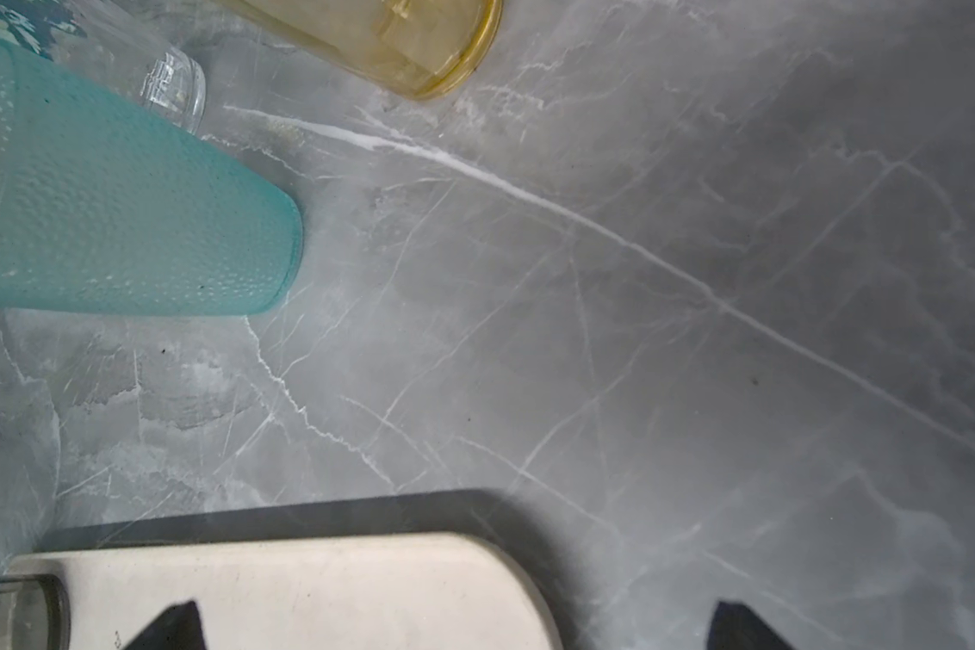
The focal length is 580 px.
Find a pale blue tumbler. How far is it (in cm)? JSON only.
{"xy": [88, 210], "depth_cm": 18.0}
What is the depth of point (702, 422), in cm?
15.4
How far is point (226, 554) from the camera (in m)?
0.251
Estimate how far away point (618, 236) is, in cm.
17.5
